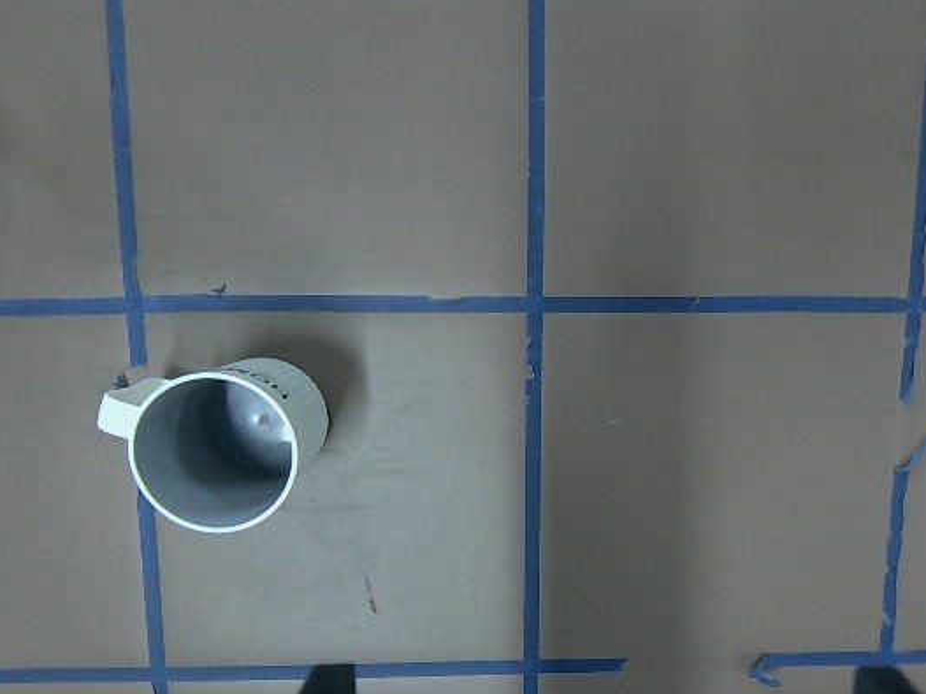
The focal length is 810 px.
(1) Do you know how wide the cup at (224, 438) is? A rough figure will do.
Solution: 0.11m.
